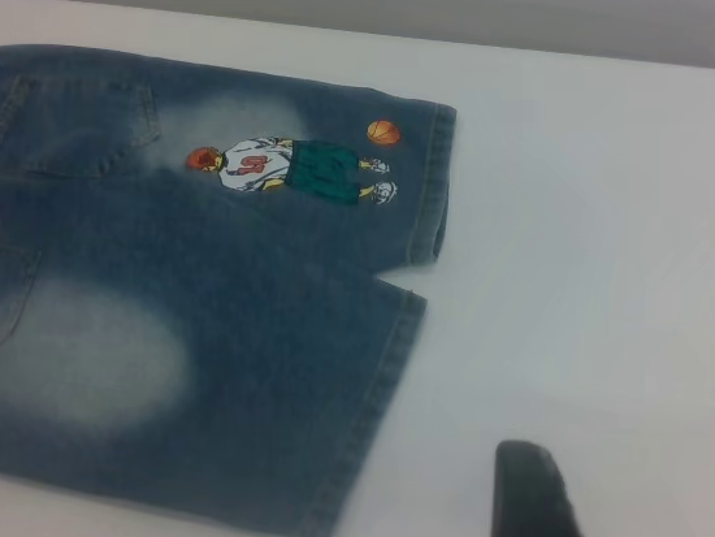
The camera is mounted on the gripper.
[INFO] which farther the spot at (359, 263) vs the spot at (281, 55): the spot at (281, 55)
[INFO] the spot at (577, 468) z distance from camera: 18 in
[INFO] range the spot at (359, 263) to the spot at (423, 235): 2 in
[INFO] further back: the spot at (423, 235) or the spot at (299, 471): the spot at (423, 235)
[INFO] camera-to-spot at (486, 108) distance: 26 in
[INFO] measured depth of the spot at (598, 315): 21 in
